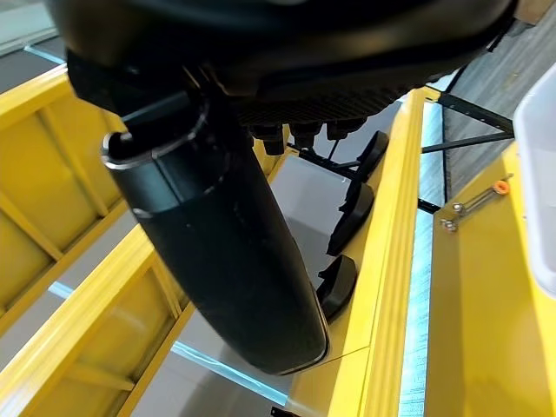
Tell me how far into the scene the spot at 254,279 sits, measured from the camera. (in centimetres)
That's 6.8 centimetres.
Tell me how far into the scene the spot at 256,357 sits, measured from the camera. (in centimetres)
Its depth is about 8.2 centimetres.
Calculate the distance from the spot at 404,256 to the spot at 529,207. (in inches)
6.9 inches or so.
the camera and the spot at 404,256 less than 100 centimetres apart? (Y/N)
Y
